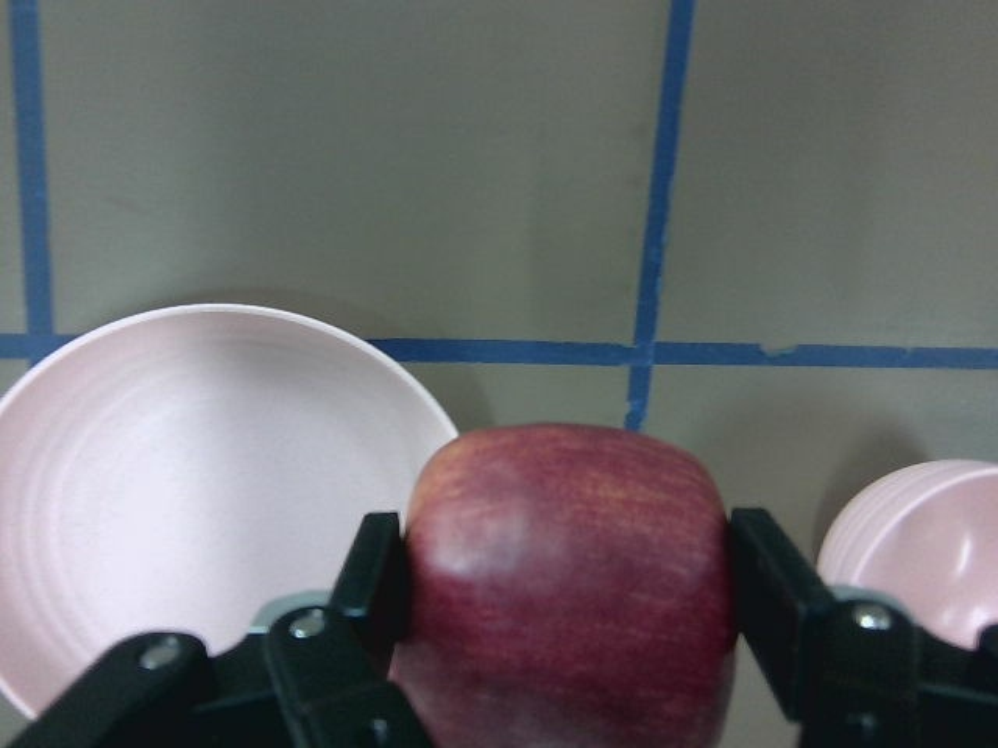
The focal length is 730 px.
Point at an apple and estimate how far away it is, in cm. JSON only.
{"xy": [573, 622], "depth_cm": 13.5}
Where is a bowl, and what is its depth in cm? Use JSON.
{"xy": [198, 452], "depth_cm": 29.3}
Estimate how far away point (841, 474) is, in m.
0.345
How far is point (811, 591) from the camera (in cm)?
11.8
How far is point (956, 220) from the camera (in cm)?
32.4
